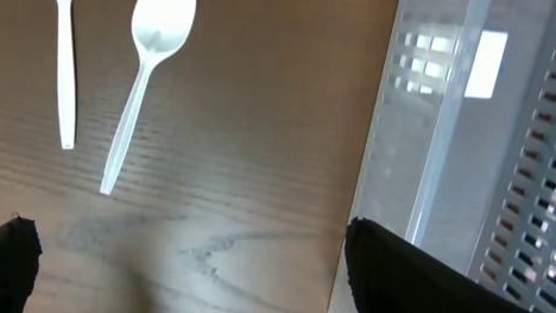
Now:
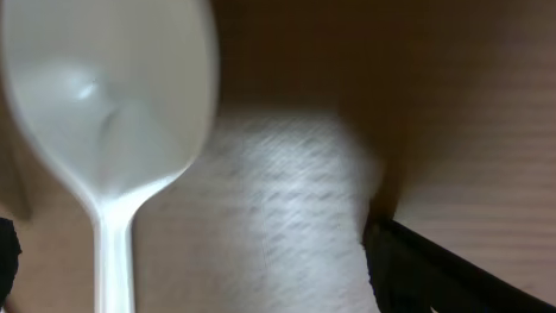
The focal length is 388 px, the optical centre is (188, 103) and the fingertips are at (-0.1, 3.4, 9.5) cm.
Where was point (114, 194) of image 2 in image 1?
[152, 52]
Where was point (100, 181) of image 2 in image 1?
[149, 44]
